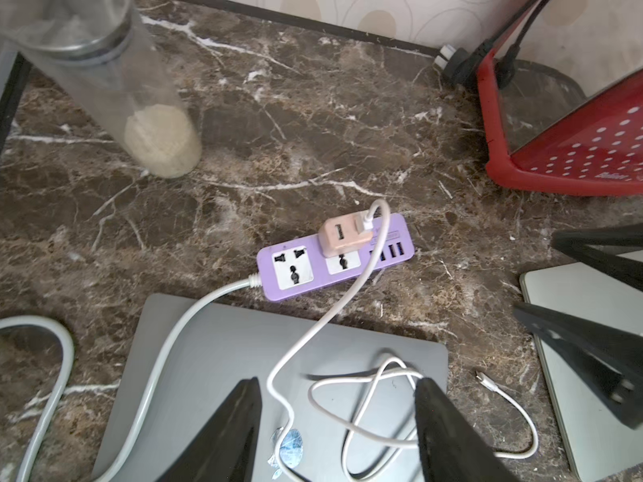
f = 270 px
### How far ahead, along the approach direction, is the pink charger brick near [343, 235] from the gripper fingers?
Approx. 0.142 m

